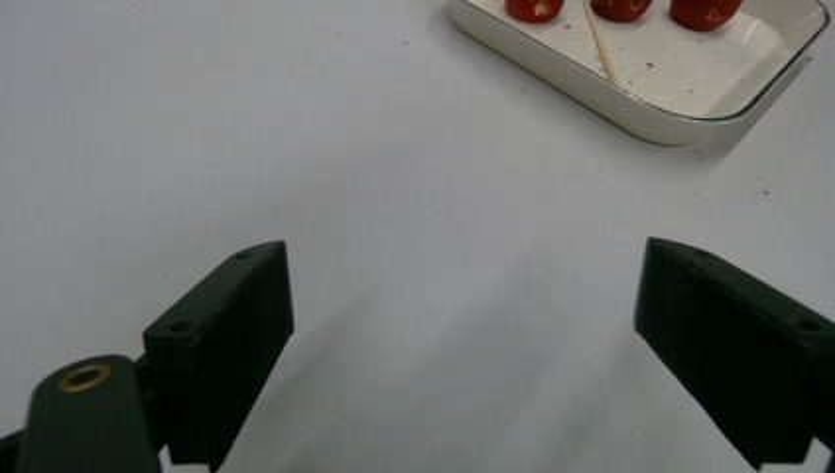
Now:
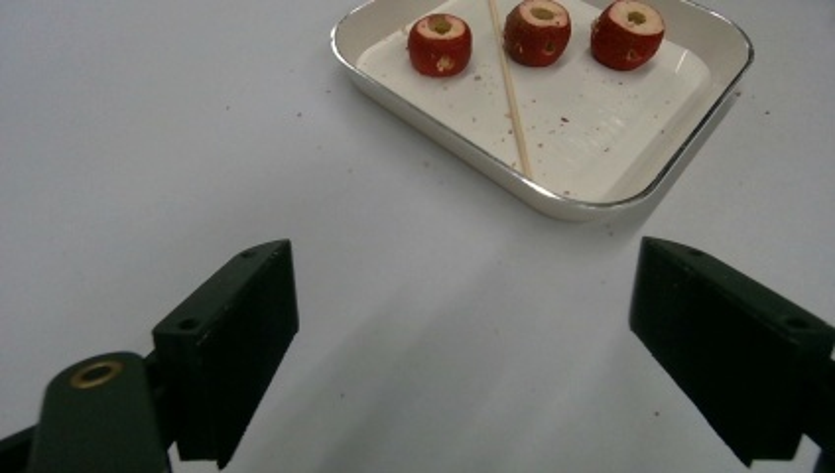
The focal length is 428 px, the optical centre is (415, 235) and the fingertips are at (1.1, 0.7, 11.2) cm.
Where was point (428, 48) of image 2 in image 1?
out of view
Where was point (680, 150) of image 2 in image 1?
[761, 94]
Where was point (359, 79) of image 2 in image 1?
[461, 9]
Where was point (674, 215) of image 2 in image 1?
[756, 150]
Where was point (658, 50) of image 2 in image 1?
[735, 14]
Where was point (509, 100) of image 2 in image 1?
[598, 46]
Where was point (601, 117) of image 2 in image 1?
[684, 65]
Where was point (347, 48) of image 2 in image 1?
out of view
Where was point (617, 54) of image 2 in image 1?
[698, 12]
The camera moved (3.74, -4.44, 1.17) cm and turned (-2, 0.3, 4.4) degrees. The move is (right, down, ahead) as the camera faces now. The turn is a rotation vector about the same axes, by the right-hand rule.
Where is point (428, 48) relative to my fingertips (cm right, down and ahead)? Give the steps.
Same point in image 1: out of view, so can't triangulate
Depth by eye ~ 18.4 cm
Right of the camera = (x - centre x) * depth / focal length = (428 - 415) * 18.4 / 428 = 0.6 cm
Down from the camera = (y - centre y) * depth / focal length = (48 - 235) * 18.4 / 428 = -8.0 cm
From the fingertips = (right, down, depth) - fingertips = (0.6, -8.0, 18.4) - (1.1, 0.7, 11.2) = (-0.5, -8.7, 7.2) cm
Would the fingertips close on that exact spot? no
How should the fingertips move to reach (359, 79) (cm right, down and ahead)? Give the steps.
Same point in image 1: (461, 9)
Lens distortion: small
Corrected for the turn = (461, 9) rotated by (2, -0.3, -4.4) degrees = (441, -13)
Parallax in y = -13 - 79 = -92 px
Pixels from centre = -13 - 235 = -248 px
Depth = (focal length * move down - pixels from centre * move ahead) / parallax = (428 * (-4.44) - (-248) * 1.17) / (-92) = (-1900.32 - (-290.16)) / (-92) = -1610.16 / (-92) = 17.5 cm
Right of the camera = (x - centre x) * depth / focal length = (359 - 415) * 17.5 / 428 = -2.3 cm
Down from the camera = (y - centre y) * depth / focal length = (79 - 235) * 17.5 / 428 = -6.4 cm
From the fingertips = (right, down, depth) - fingertips = (-2.3, -6.4, 17.5) - (1.1, 0.7, 11.2) = (-3.4, -7.1, 6.3) cm
Would the fingertips close on that exact spot? no
